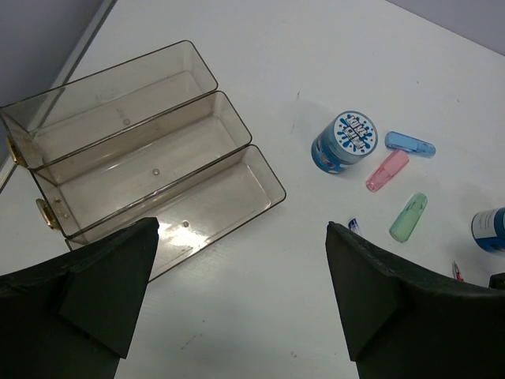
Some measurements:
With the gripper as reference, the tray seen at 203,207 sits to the left.
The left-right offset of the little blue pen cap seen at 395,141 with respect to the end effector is 22.2 centimetres right.
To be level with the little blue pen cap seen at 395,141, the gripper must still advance 27.8 centimetres.
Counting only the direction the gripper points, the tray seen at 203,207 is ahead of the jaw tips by 15.4 centimetres.
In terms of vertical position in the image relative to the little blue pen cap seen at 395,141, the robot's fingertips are further down.
